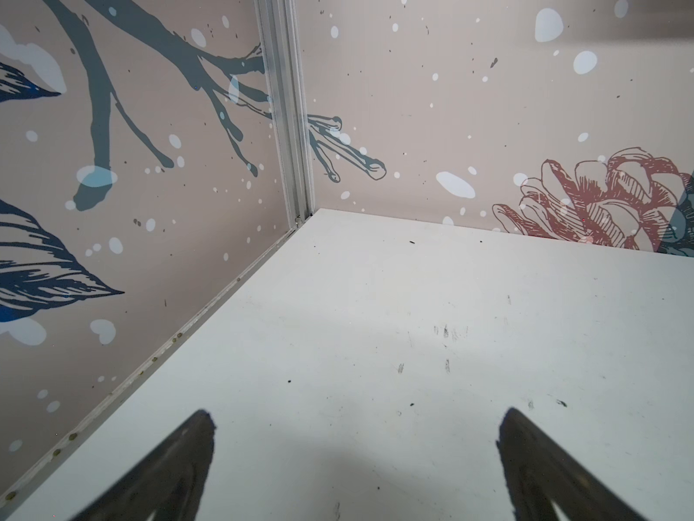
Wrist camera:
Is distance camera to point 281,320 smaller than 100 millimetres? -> no
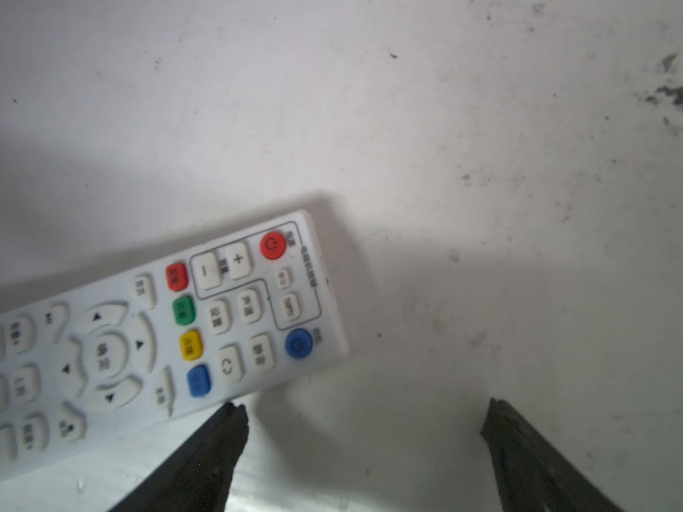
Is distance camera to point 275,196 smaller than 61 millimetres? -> no
